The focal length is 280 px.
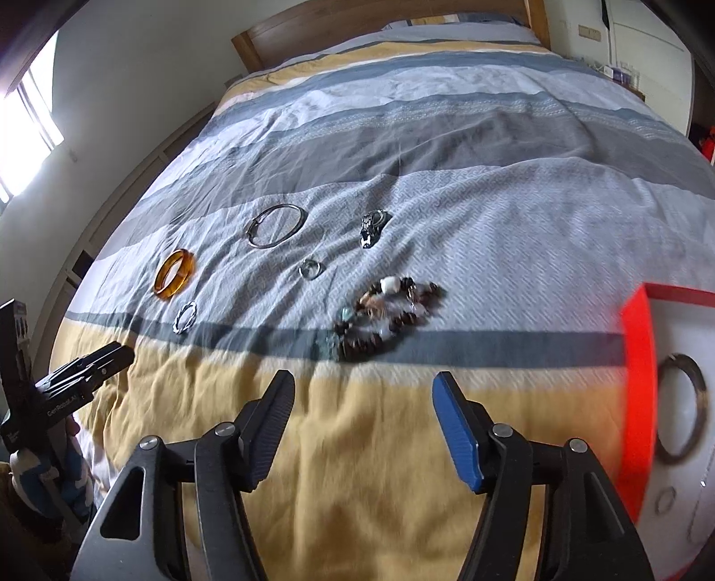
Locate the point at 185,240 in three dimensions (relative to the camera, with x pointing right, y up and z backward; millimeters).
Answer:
(-267, 97, -345)

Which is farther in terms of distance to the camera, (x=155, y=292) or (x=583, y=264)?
(x=155, y=292)

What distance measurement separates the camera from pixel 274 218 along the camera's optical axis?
0.293m

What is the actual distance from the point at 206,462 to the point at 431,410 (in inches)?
4.81

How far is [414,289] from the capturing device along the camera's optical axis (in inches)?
7.48

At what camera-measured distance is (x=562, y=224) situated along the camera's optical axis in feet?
0.573

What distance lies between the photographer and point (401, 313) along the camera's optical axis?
0.604 ft

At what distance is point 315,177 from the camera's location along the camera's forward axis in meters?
0.314

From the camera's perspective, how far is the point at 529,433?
121 millimetres

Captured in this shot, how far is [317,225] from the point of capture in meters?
0.264

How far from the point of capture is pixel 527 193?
0.653 feet

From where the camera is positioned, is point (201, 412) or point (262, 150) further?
point (262, 150)

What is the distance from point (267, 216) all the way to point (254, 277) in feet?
0.310

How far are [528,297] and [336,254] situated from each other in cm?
15.7

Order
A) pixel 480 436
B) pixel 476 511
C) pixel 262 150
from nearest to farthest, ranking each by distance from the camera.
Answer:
1. pixel 480 436
2. pixel 476 511
3. pixel 262 150

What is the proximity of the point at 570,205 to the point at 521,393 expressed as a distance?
0.170 metres

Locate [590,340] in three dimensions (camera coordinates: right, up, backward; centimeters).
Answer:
(14.4, -2.2, -13.1)

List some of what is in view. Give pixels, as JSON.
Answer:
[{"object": "small silver ring", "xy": [311, 269]}, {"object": "dark round bangle", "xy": [681, 409]}, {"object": "large thin silver hoop bangle", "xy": [276, 225]}, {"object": "white floor", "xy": [679, 328]}]
